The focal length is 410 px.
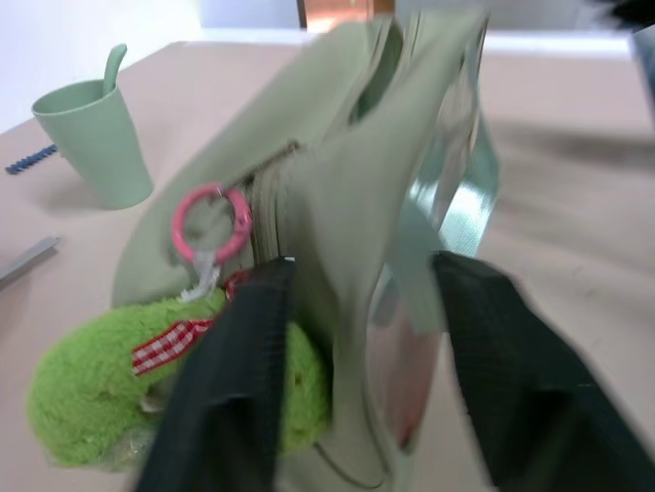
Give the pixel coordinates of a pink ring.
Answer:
[210,218]

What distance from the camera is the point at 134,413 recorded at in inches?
3.58

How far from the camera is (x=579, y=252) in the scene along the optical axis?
0.291 m

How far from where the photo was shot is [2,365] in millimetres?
270

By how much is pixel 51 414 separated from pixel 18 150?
1.894ft

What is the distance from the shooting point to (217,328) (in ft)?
0.232

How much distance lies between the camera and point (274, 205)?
0.353 feet

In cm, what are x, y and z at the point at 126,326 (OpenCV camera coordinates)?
(-4.8, 1.9, 9.6)

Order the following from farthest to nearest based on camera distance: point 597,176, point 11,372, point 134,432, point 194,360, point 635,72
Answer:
1. point 635,72
2. point 597,176
3. point 11,372
4. point 134,432
5. point 194,360

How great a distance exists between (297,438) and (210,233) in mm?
58

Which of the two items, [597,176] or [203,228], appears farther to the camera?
[597,176]

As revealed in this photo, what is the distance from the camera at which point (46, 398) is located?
88 mm

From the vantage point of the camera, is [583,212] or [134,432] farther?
[583,212]

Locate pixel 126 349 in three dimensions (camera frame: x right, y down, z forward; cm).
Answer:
(-4.6, 2.3, 9.1)

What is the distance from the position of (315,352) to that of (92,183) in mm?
352

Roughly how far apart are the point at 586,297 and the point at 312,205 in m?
0.239

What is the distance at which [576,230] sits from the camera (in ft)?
1.008

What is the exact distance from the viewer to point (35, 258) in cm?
34.3

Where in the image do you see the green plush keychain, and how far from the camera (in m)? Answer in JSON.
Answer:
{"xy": [153, 381], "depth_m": 0.090}
